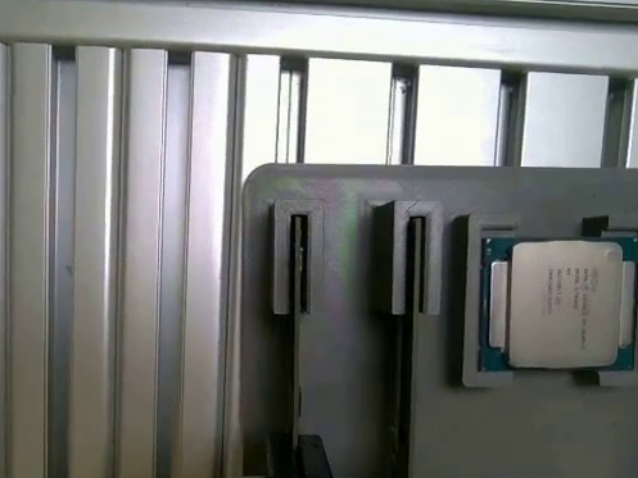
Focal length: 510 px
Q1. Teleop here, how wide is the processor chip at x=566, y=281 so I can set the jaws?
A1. Around 38 mm

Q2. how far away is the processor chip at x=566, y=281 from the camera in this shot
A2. Around 163 mm

